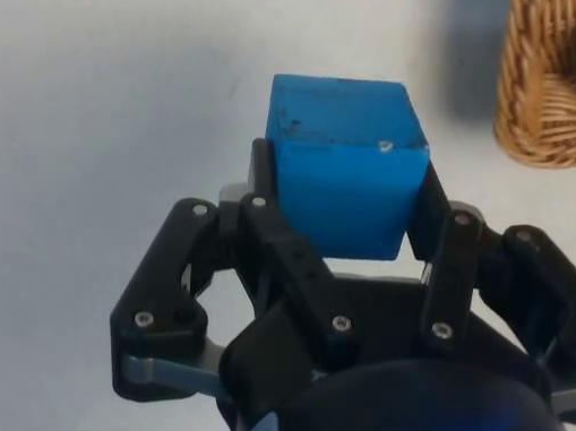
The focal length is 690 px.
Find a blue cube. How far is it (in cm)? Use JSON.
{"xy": [340, 181], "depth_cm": 19.7}
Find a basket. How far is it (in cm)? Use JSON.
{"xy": [553, 122], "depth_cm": 36.6}
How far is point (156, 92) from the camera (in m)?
0.391
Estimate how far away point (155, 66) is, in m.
0.381
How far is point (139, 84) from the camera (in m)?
0.388
